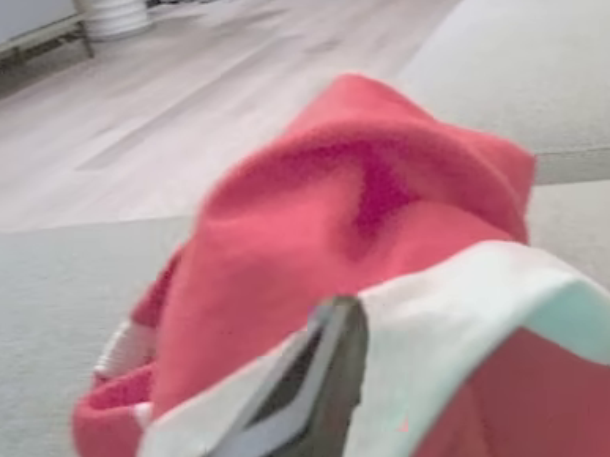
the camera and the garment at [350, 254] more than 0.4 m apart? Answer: no
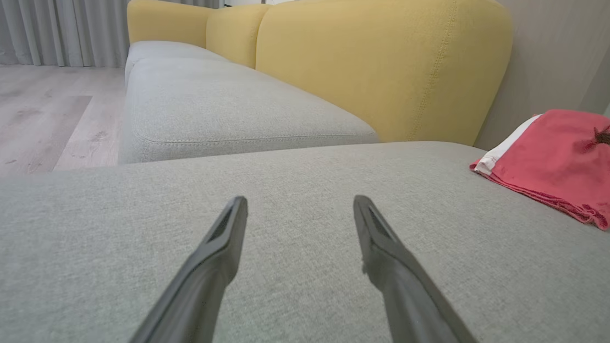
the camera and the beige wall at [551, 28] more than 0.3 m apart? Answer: yes
